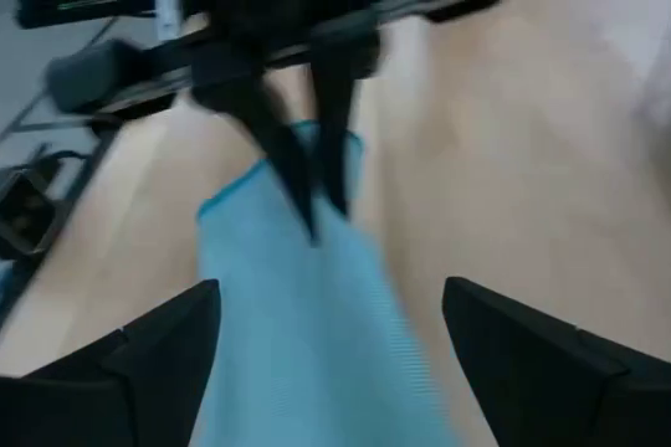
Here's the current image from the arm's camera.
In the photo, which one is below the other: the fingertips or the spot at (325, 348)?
the spot at (325, 348)
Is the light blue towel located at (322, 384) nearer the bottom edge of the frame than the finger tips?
yes
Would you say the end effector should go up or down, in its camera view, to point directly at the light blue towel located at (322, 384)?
down
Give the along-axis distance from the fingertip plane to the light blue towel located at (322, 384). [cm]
4.0
